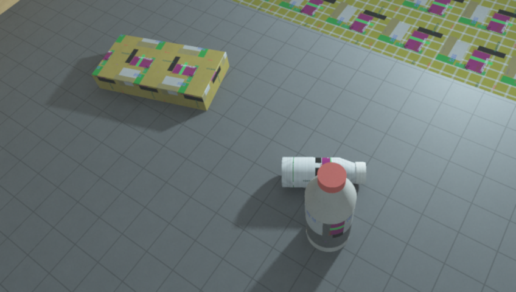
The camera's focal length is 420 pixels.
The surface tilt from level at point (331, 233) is 90 deg.
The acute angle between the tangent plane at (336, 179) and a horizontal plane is 0 deg.
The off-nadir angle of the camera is 34 deg.
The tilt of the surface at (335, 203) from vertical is 28 deg.
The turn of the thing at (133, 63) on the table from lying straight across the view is 19 deg.
